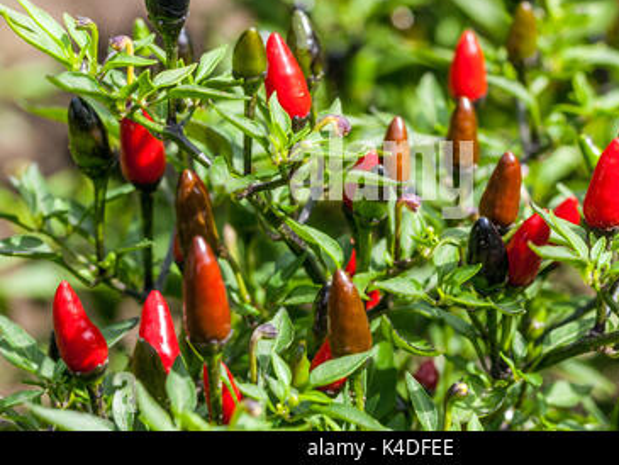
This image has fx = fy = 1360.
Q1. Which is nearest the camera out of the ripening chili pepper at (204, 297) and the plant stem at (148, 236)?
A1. Pretty sure it's the ripening chili pepper.

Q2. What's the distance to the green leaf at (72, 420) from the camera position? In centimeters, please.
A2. Somewhere near 29.1 centimeters.

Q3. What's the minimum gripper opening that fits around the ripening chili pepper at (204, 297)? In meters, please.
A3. Somewhere near 0.009 meters.

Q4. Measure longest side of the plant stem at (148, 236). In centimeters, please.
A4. Maybe 2.8 centimeters.

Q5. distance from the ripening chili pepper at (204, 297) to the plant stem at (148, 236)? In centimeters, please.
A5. Best guess: 8.4 centimeters.

